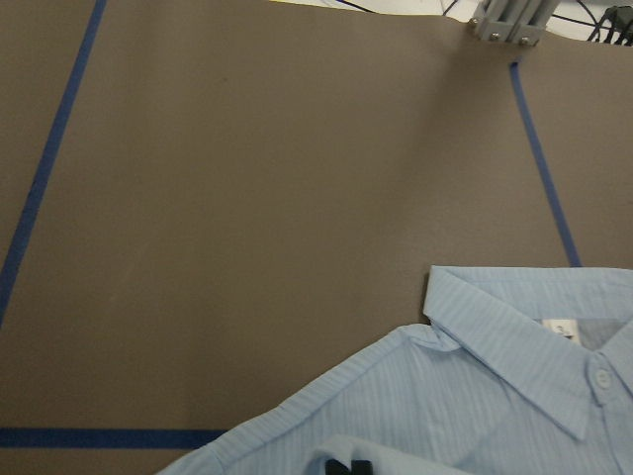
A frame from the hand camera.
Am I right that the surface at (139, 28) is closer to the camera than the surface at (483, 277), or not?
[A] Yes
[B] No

B

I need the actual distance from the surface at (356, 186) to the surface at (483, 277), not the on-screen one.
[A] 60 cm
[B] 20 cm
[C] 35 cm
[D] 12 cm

D

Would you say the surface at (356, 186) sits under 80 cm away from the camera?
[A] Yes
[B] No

A

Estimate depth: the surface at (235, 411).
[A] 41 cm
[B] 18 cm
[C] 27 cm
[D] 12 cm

C

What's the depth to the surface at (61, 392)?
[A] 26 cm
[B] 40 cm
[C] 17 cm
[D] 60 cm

A

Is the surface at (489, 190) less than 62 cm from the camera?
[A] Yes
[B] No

A

